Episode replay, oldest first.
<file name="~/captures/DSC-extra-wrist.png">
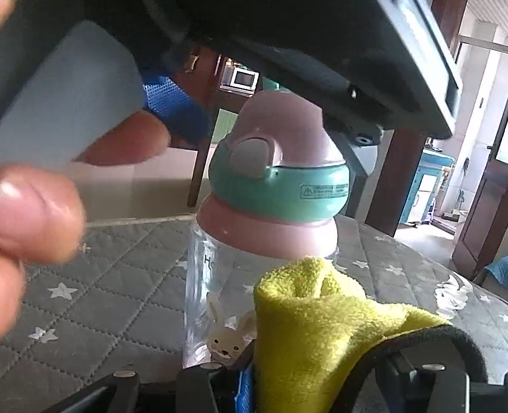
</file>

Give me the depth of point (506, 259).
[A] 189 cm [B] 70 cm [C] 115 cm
C
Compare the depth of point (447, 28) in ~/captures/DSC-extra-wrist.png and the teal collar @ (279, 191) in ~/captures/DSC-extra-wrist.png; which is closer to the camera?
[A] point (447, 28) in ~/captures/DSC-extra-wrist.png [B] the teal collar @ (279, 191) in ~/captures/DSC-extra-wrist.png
B
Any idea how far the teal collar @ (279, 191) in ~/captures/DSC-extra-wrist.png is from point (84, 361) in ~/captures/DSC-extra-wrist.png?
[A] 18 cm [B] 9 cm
A
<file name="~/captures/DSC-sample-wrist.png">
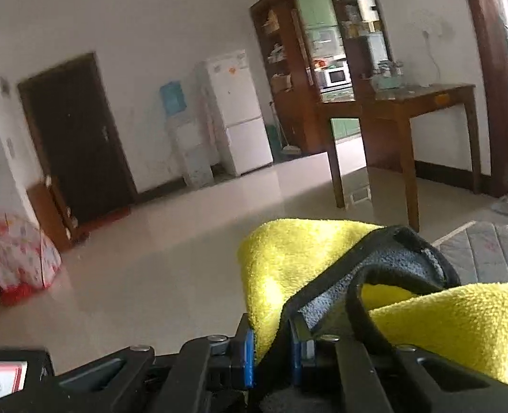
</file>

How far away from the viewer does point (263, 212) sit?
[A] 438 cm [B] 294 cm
B
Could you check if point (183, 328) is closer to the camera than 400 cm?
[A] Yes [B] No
A
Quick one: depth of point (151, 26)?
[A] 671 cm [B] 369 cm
B
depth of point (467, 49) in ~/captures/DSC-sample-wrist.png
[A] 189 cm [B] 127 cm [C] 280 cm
A
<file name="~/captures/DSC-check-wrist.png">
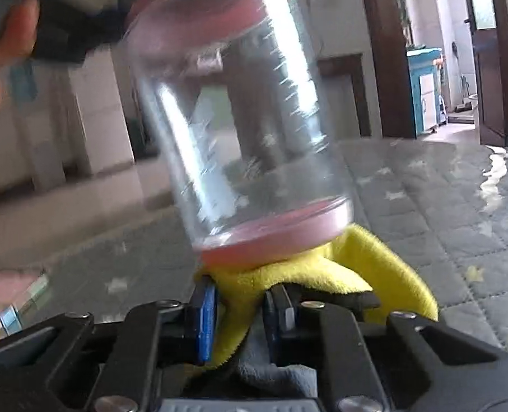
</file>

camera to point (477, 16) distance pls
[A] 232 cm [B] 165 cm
A
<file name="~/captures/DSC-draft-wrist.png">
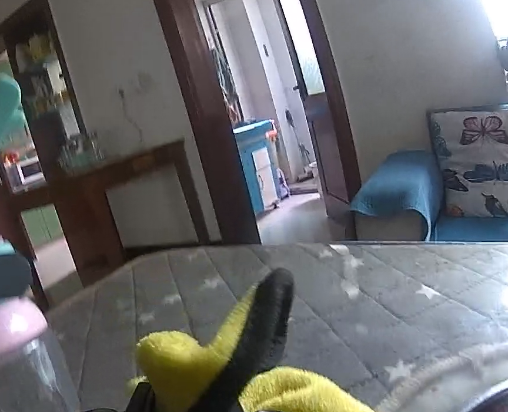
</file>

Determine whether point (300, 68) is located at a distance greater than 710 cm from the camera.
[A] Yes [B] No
B
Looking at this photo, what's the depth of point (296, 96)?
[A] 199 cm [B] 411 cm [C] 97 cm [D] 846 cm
B
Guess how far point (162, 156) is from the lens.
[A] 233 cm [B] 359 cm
A
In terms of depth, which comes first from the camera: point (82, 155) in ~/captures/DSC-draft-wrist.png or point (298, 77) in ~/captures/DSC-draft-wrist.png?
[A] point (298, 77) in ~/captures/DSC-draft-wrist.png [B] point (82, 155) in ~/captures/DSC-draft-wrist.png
B
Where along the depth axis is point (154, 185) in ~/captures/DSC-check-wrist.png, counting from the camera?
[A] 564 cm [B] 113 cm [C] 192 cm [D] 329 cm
D
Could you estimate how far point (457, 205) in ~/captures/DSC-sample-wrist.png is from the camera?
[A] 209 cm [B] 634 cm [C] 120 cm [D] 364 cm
A
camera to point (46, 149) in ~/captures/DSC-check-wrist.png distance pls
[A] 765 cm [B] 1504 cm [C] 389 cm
C
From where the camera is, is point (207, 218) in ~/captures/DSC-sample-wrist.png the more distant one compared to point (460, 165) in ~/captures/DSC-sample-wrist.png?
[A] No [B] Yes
B
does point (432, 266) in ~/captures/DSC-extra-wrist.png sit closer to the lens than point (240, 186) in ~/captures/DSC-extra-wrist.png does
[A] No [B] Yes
A
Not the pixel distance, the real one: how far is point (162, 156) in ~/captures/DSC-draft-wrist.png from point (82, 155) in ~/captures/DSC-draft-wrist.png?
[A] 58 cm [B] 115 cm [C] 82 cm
A
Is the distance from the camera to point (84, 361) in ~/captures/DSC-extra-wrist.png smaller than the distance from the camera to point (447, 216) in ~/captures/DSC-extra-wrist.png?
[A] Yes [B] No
A
